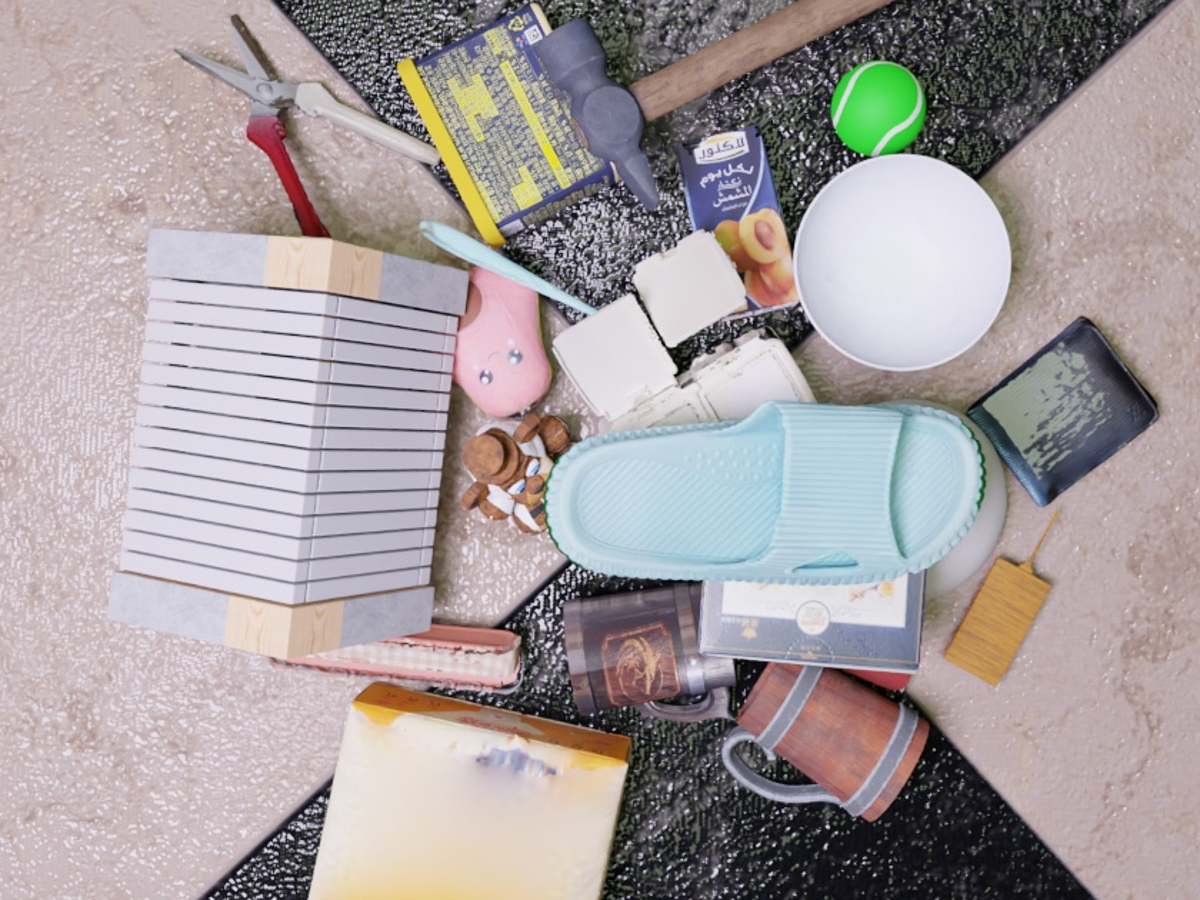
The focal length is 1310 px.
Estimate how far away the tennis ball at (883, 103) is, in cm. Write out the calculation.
Edge pixels: (876, 61), (876, 156)
True size ~ 6.6 cm
Apparent size = 156 - 61 = 95 px
Depth = focal length * true size / apparent size = 1310 * 6.6 / 95 = 91.0 cm
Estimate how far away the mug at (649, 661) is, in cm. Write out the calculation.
Edge pixels: (568, 664), (734, 664)
True size ~ 11.6 cm
Apparent size = 734 - 568 = 166 px
Depth = focal length * true size / apparent size = 1310 * 11.6 / 166 = 91.5 cm
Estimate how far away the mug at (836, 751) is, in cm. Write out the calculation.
Edge pixels: (745, 704), (906, 782)
True size ~ 12.4 cm
Apparent size = sqrt((906 - 745)**2 + (782 - 704)**2) = 179 px
Depth = focal length * true size / apparent size = 1310 * 12.4 / 179 = 90.7 cm
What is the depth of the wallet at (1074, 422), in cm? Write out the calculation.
Edge pixels: (1001, 458), (1124, 362)
True size ~ 11.0 cm
Apparent size = sqrt((1124 - 1001)**2 + (458 - 362)**2) = 156 px
Depth = focal length * true size / apparent size = 1310 * 11.0 / 156 = 92.4 cm
